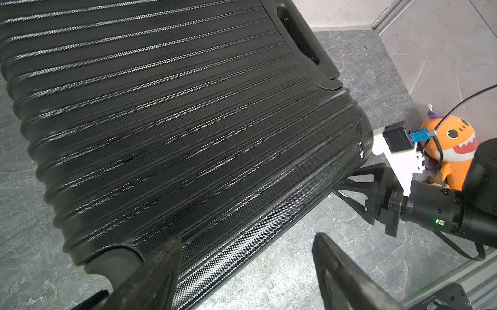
1. How far to the side of the end effector does the shell at [188, 120] lie? Round it.
left: 6cm
2. If the gripper moves 30cm in the direction it points, is it still short of the shell at [188, 120], or not? Write 1 for yes and 0 for no.
0
3. wrist view, fingers at the shell at [188, 120], up or down?
up
